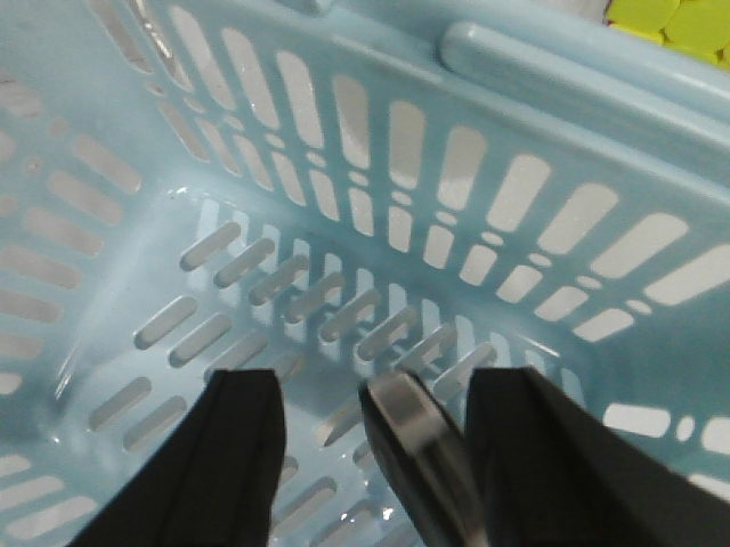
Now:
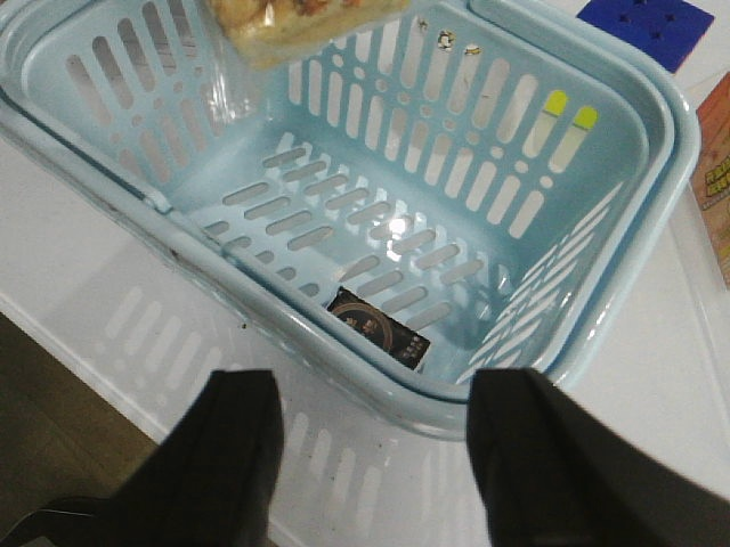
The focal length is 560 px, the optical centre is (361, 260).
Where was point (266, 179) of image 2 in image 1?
[190, 290]
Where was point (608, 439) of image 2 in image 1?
on the gripper
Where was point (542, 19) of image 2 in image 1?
[623, 93]
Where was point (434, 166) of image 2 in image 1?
[434, 252]
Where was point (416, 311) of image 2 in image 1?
hidden
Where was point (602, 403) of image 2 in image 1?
out of view
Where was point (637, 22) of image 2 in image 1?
out of view
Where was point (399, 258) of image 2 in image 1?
hidden
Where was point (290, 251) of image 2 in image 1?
hidden
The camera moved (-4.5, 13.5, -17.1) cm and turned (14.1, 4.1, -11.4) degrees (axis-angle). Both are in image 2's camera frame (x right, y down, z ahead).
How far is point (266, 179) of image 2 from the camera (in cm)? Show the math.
Match in image 1: (190, 290)
Lens distortion: small
Corrected for the turn = (190, 290) rotated by (-14.1, -4.1, 11.4) degrees = (121, 393)
Parallax in y = 393 - 179 = 214 px
Pixels from centre = 393 - 260 = 133 px
Depth = (focal length · move down - pixels from centre · move ahead) / parallax = (560 · 13.5 - 133 · (-17.1)) / 214 = (7560 - (-2274.3)) / 214 = 9834.3 / 214 = 46.0 cm
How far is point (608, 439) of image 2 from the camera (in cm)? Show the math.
Match in image 1: it moves with the camera, so can't triangulate
Estimated depth ≈ 8.5 cm
